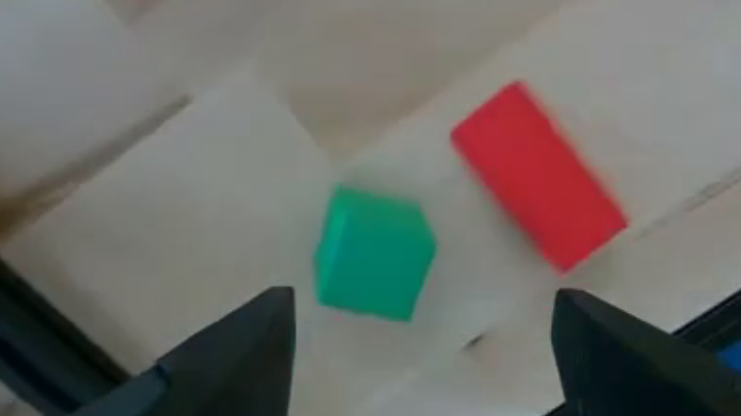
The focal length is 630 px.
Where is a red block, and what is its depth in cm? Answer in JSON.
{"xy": [548, 188], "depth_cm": 20.6}
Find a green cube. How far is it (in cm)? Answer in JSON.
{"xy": [376, 250], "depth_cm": 19.6}
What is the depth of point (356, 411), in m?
0.25
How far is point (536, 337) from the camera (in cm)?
24.7
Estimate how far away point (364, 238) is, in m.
0.19
